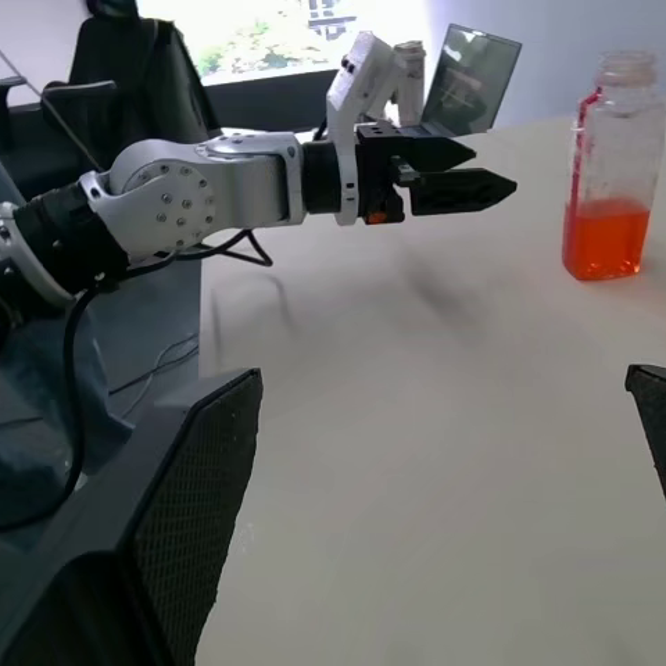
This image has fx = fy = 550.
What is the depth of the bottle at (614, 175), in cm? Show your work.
True span ≈ 14.8 cm
Endpoints: (603, 278), (628, 51)
Span in the image = √((628 - 603)² + (278 - 51)²) = 228 px
Distance = focal length · true span / span in the image = 550 · 14.8 / 228 = 35.7 cm
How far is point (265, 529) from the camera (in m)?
0.260
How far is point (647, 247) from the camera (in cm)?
43.5
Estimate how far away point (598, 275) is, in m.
0.397
